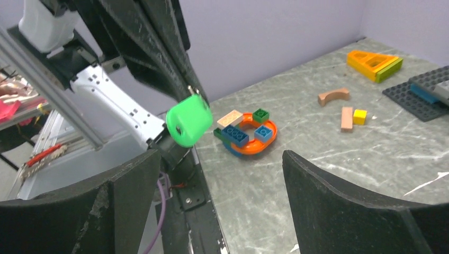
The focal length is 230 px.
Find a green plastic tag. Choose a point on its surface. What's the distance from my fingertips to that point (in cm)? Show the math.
Where the fingertips would meet: at (219, 154), depth ~ 14.9 cm
Green plastic tag: at (189, 118), depth ~ 13.1 cm
Ahead = object depth - fingertip depth = 13.1 - 14.9 = -1.8 cm
Right of the fingertips ~ -1.7 cm
Down from the fingertips ~ -2.3 cm
Straight-line distance = sqrt(ahead**2 + right**2 + down**2) = sqrt((-1.8)**2 + (-1.7)**2 + (-2.3)**2) = 3.4 cm
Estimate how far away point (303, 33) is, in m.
0.772
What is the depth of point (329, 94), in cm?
61.8
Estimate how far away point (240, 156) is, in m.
0.570
